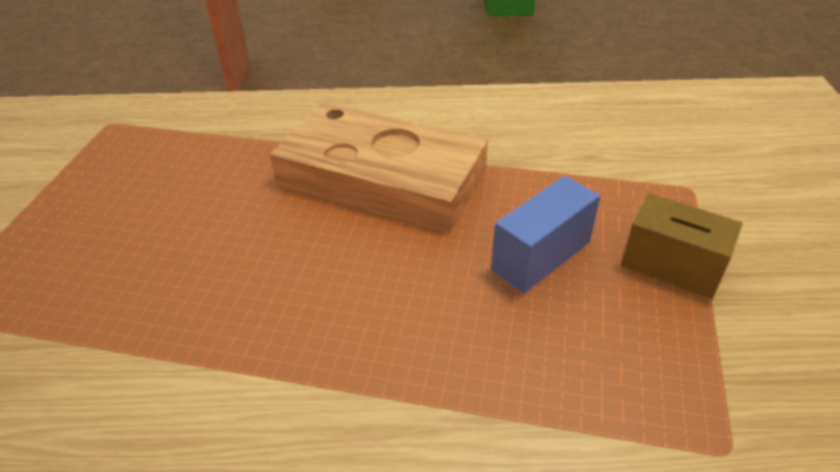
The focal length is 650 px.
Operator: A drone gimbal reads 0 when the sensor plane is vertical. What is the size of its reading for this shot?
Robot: 44°
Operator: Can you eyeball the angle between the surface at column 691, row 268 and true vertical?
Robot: 0°
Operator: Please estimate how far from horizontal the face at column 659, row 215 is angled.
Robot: 0°
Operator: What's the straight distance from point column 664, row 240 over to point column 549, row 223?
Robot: 0.09 m
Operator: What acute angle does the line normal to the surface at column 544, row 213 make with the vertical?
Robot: 0°
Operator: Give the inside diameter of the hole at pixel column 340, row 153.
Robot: 0.03 m
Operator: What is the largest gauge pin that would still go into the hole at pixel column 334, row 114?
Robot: 0.02 m
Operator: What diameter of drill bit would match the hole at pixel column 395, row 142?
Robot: 0.05 m
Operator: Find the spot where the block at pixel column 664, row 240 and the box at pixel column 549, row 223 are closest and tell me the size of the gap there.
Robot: 0.03 m
